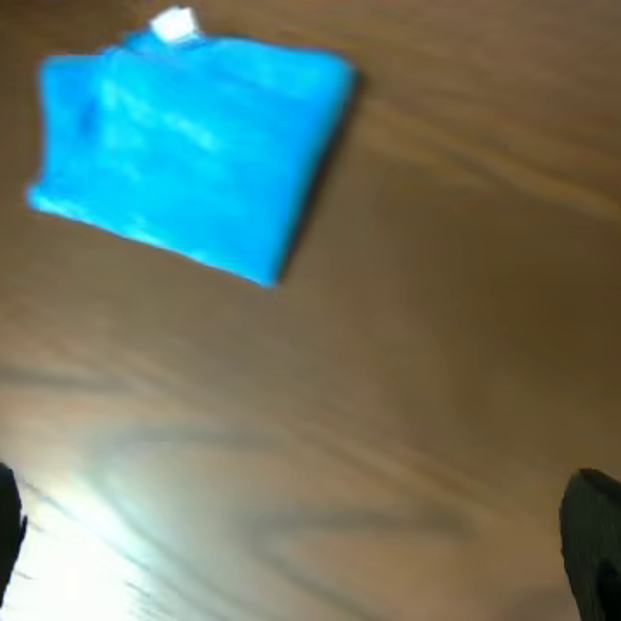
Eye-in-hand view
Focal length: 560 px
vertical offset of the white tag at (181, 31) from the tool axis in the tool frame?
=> Up: 0.083 m
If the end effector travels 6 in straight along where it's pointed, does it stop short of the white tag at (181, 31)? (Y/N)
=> Y
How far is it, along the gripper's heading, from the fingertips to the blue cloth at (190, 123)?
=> 0.248 m
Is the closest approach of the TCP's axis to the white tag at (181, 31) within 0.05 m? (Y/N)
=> N
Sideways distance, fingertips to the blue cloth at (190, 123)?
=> Left: 0.052 m
